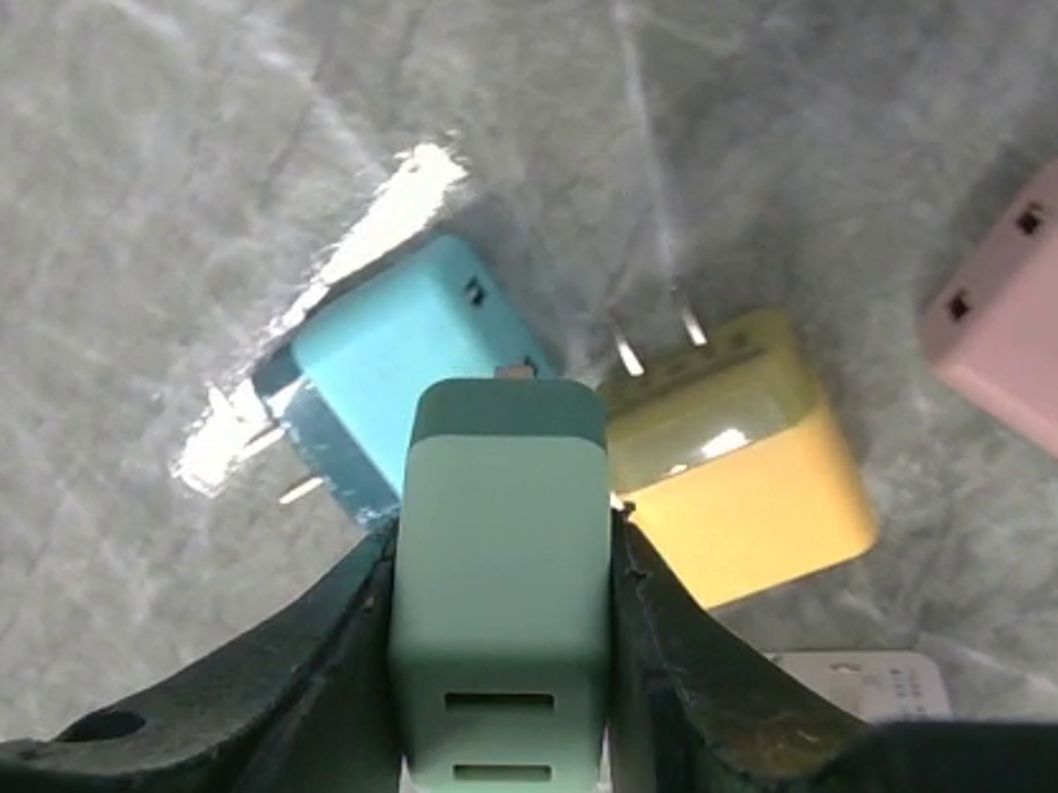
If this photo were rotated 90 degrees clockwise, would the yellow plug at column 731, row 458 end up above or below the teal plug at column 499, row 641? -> below
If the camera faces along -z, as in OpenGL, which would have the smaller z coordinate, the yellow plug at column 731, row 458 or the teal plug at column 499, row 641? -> the yellow plug
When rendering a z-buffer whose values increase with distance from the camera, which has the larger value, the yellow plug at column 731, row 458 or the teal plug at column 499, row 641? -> the yellow plug
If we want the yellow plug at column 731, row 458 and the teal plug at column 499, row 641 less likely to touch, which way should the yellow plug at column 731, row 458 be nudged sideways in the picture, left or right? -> right
